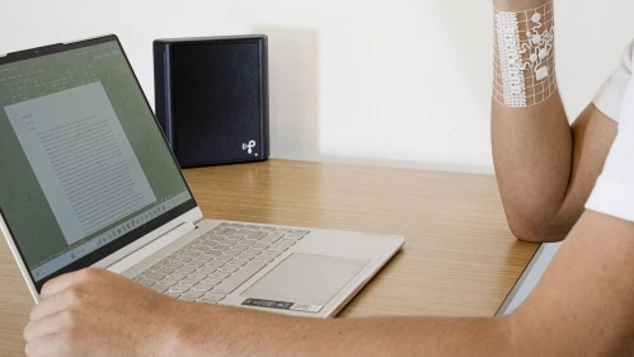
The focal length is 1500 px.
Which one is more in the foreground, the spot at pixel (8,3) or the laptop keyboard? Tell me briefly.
Going with the laptop keyboard.
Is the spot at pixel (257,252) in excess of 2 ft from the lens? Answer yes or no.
Yes
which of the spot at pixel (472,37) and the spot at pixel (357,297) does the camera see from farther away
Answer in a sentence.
The spot at pixel (472,37) is the farther one.
